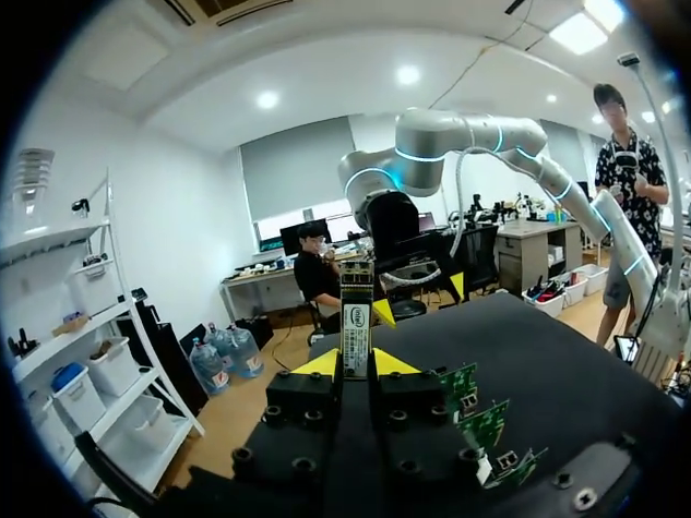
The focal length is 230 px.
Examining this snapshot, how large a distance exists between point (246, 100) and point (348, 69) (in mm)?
1065

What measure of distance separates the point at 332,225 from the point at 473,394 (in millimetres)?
3003

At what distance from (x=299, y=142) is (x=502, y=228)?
110.80 inches

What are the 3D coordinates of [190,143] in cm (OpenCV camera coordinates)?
(-193.5, -144.1, 210.5)

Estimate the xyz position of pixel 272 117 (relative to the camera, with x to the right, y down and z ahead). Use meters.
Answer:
(-0.917, -1.754, 2.348)

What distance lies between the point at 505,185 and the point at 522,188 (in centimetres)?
29.2

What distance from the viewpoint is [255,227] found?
11.003ft

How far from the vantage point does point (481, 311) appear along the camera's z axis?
1.980ft

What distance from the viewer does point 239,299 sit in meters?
2.90

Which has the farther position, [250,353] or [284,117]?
[284,117]

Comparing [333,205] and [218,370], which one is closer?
[218,370]

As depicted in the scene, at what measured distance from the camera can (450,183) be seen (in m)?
2.88

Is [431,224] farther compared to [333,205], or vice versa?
[333,205]

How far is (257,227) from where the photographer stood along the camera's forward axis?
11.013 ft

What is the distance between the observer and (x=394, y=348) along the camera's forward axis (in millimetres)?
561

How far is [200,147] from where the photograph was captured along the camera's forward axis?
2.32 meters

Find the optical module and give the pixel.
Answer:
[355, 315]

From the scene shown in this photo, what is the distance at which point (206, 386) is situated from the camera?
4.747 feet
